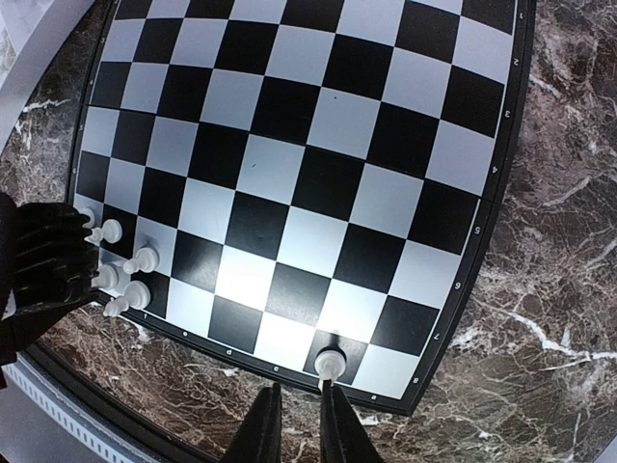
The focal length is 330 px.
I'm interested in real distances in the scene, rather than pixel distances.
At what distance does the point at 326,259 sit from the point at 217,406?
0.153 metres

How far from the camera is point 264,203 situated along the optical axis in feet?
0.575

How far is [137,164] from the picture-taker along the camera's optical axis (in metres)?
0.186

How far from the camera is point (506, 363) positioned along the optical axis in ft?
0.590

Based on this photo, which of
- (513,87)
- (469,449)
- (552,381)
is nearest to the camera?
(513,87)

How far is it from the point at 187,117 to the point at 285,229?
0.086 m

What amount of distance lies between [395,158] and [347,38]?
69 millimetres

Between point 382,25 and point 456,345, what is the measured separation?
0.632 ft

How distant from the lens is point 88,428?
0.269 metres

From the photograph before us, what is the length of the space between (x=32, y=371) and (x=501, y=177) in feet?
1.567

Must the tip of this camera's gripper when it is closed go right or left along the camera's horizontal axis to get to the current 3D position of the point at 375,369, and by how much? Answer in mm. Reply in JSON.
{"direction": "right", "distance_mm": 44}

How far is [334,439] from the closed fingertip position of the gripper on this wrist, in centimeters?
3.1

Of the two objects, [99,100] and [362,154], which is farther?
[99,100]

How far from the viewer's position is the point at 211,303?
0.192 metres

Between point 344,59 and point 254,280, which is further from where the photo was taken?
point 254,280

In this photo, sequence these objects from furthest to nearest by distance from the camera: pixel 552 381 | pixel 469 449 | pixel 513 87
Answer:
pixel 469 449 → pixel 552 381 → pixel 513 87

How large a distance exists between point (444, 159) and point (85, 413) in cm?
39.5

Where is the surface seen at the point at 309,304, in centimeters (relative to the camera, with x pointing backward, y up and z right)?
(-18.0, -4.0, 0.6)

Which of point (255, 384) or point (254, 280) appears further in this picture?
point (255, 384)

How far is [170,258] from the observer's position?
192 millimetres

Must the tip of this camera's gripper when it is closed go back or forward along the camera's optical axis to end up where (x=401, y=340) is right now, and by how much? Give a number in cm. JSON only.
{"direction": "forward", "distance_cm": 8.1}

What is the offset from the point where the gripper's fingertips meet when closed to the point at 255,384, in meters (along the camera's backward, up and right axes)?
(-0.123, -0.056, -0.031)

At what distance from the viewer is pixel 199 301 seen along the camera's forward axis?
7.60 inches

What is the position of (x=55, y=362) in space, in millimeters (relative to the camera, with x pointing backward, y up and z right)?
(-264, -137, -257)

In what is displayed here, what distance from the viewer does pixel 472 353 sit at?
0.602 ft

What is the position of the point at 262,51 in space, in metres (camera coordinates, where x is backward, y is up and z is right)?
(-0.161, 0.098, -0.020)

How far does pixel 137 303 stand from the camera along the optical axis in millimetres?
192
